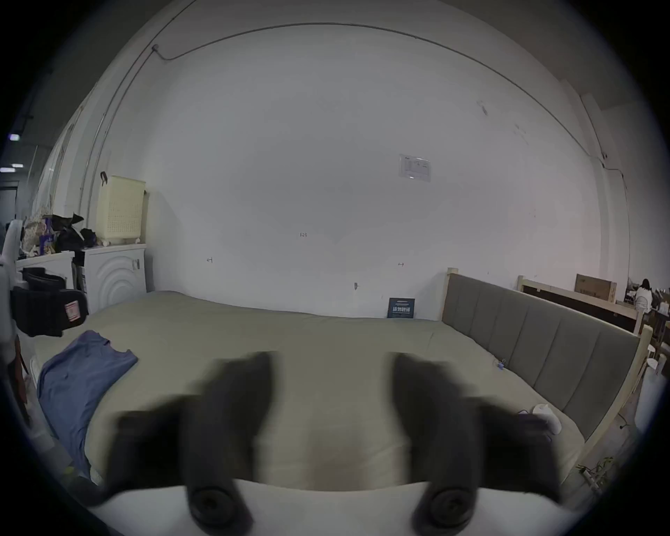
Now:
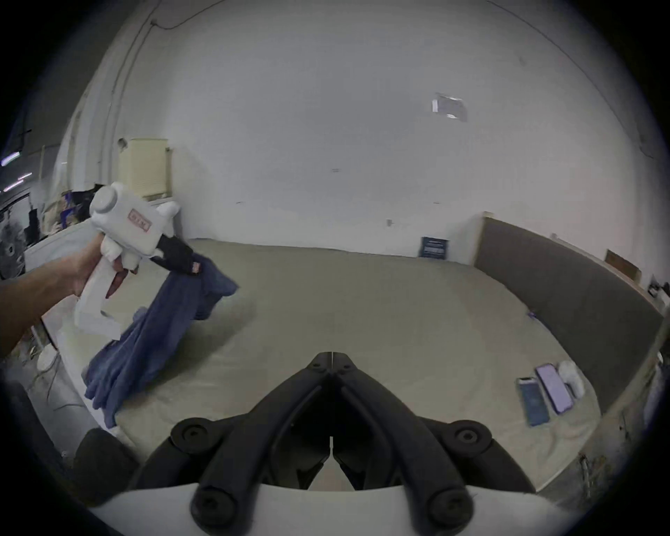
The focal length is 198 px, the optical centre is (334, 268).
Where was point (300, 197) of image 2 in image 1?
[269, 259]
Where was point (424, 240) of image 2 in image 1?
[392, 300]
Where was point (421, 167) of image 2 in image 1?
[387, 230]
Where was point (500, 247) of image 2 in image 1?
[465, 302]
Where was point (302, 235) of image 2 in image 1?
[269, 297]
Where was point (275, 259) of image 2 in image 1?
[242, 322]
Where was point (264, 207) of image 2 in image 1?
[233, 266]
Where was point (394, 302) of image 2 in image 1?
[360, 371]
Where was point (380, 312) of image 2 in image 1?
[346, 382]
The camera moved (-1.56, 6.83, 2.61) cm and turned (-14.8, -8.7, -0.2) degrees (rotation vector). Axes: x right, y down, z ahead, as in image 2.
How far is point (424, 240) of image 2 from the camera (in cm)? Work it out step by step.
Same point in image 1: (392, 300)
Lens distortion: small
Without the rotation = (392, 300) rotated by (14.8, 8.7, 0.2) degrees = (426, 249)
Shift in y = 249 - 240 = 9 px, too small to triangulate
Depth ≈ 112.2 cm
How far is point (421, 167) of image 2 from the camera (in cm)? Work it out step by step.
Same point in image 1: (387, 230)
Lens distortion: too large to triangulate
Depth ≈ 97.3 cm
